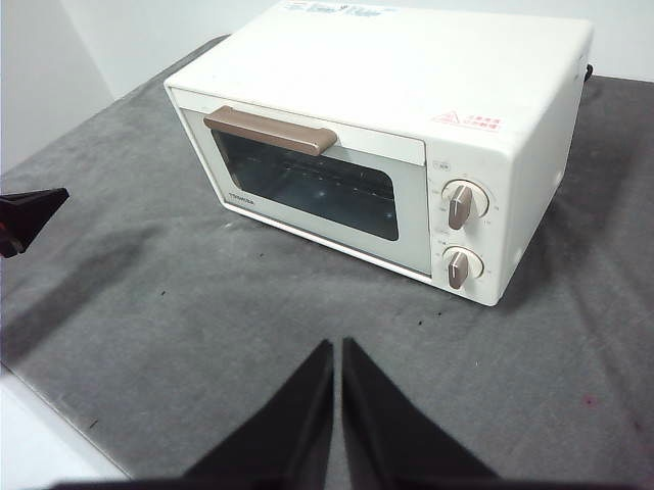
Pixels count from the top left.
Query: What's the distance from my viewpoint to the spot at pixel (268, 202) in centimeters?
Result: In this image, the depth of the spot at pixel (268, 202) is roughly 54.9 cm.
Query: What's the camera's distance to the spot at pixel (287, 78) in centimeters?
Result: From the lens, the spot at pixel (287, 78) is about 43.3 cm away.
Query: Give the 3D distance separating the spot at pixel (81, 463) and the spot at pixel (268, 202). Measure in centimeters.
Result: Measured in 3D, the distance from the spot at pixel (81, 463) to the spot at pixel (268, 202) is 31.9 cm.
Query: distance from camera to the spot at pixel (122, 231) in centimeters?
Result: Along the camera's viewing axis, the spot at pixel (122, 231) is 63.9 cm out.
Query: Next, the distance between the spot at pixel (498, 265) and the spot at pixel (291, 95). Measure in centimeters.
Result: Straight-line distance, the spot at pixel (498, 265) to the spot at pixel (291, 95): 23.2 cm.
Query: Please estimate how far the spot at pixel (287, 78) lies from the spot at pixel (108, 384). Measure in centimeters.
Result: The estimated distance from the spot at pixel (108, 384) to the spot at pixel (287, 78) is 35.5 cm.
